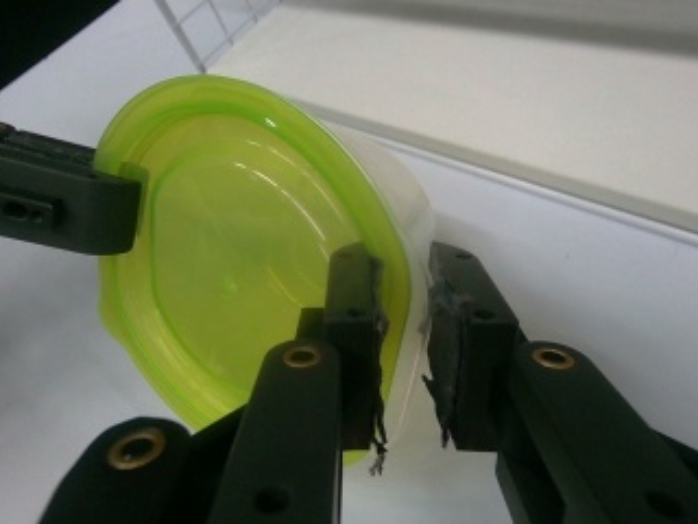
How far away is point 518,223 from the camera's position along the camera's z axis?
0.623 feet

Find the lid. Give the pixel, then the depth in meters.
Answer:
(241, 252), 0.135 meters

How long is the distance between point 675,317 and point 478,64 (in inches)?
5.66

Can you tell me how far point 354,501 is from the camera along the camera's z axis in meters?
0.150

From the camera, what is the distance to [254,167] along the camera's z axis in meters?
0.126

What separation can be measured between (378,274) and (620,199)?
12.1cm

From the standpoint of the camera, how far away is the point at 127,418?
19.0 cm

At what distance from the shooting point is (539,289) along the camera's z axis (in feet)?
0.565

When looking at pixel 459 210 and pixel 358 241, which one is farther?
pixel 459 210

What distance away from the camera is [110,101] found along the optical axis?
338 millimetres

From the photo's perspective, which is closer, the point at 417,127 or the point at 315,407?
the point at 315,407

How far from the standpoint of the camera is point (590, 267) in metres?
0.171

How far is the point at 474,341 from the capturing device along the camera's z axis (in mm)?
77

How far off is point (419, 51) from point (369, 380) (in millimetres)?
217

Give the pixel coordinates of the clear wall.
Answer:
(404, 219)

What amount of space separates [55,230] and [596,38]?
0.231 m

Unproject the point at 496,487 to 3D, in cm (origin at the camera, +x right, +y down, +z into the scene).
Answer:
(4.4, 6.7, 14.1)

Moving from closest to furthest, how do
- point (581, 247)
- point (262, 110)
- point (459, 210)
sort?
point (262, 110), point (581, 247), point (459, 210)

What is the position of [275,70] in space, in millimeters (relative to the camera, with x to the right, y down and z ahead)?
(-42, -111, 275)
